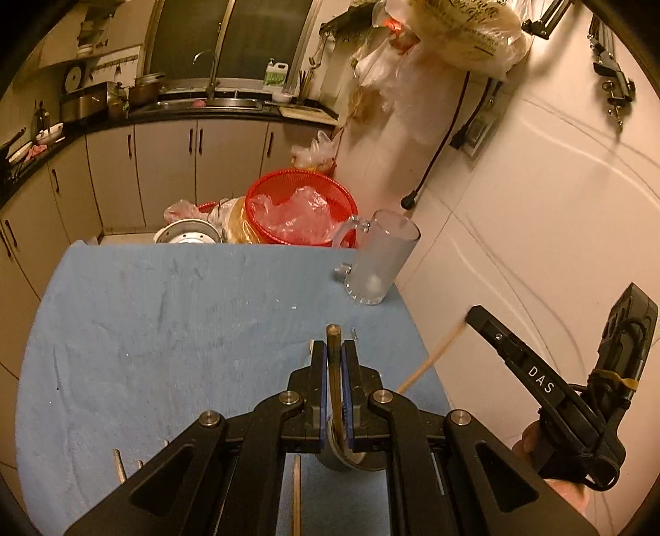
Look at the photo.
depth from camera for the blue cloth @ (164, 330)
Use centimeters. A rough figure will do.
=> I'd estimate 30 centimeters.
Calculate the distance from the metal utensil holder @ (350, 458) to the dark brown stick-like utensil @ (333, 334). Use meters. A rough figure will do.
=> They're about 0.14 meters apart.
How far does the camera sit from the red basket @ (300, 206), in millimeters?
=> Looks like 659 millimeters.
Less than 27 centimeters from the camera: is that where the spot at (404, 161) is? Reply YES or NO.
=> NO
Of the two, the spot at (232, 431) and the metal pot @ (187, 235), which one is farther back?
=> The metal pot @ (187, 235) is further away.
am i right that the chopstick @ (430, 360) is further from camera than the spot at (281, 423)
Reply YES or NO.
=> YES
